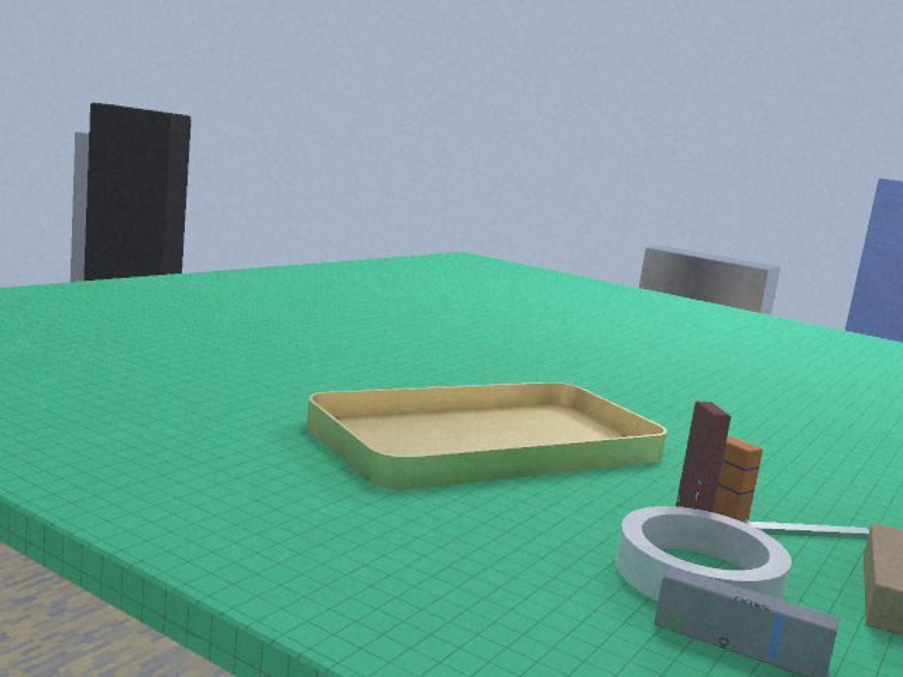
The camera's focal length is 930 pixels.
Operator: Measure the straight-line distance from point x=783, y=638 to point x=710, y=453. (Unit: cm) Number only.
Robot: 16
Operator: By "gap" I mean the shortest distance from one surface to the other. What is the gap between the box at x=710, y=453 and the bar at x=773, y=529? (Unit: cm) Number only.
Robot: 3
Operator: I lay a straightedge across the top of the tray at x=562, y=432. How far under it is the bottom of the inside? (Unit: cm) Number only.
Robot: 2
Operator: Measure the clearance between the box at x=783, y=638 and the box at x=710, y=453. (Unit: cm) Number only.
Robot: 11
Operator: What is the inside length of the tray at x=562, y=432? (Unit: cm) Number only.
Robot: 27
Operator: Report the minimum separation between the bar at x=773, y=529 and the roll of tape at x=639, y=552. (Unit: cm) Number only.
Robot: 4
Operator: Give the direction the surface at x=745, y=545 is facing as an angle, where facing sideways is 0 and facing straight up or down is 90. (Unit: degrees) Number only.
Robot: 0
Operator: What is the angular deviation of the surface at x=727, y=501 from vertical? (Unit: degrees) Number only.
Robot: 0
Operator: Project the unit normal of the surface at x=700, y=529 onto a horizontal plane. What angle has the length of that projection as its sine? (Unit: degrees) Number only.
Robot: 90
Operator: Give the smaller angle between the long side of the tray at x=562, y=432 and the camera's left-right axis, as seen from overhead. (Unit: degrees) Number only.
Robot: 31
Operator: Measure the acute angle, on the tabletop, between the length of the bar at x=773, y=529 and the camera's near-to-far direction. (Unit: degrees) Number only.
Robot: 79
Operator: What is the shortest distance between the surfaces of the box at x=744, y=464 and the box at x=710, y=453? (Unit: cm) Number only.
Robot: 3
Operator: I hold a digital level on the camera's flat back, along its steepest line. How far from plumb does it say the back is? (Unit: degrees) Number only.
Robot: 13
